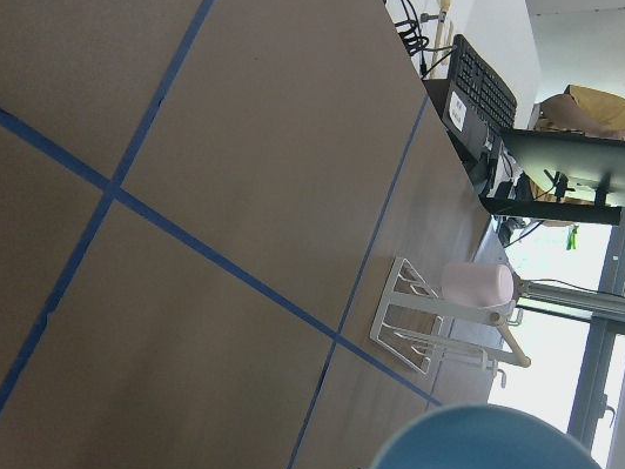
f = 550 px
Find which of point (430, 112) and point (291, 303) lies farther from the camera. Farther: point (430, 112)
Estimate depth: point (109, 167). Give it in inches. 16.5 inches.
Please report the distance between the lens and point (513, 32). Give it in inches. Its depth is about 56.3 inches.
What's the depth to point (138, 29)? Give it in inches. That's 16.6 inches.
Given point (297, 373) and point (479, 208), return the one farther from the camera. Point (479, 208) is further away.
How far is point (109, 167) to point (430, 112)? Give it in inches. About 22.6 inches apart.
